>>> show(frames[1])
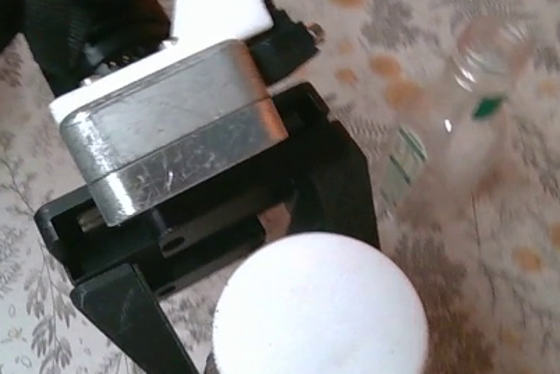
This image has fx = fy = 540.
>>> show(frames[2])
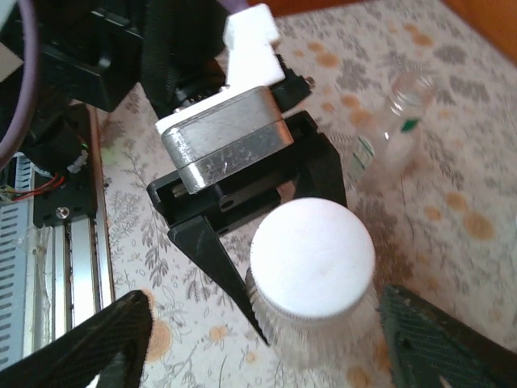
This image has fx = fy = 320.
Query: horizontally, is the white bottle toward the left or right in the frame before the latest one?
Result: right
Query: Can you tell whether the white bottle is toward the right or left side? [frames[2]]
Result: right
